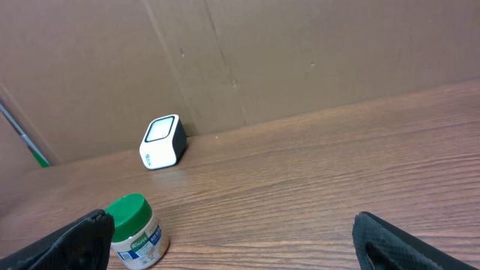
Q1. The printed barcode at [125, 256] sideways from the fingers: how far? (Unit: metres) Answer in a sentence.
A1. I need to move sideways to line up with the printed barcode at [125, 256], and the move is 0.145 metres to the left.

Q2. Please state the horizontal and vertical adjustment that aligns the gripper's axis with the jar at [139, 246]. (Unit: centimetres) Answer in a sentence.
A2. The gripper should go 12.7 centimetres to the left and 18.7 centimetres down.

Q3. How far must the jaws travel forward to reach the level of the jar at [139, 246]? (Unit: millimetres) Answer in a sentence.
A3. The gripper's remaining advance to be level with the jar at [139, 246] is 148 millimetres.

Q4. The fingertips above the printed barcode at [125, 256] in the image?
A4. Yes.

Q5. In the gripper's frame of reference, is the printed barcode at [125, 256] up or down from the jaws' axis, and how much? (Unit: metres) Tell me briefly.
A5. It's 0.201 metres down in the gripper's frame.

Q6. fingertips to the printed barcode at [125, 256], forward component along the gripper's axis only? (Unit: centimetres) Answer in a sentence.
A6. Moving straight along its axis, the tool tip reaches the level of the printed barcode at [125, 256] after 14.5 centimetres.

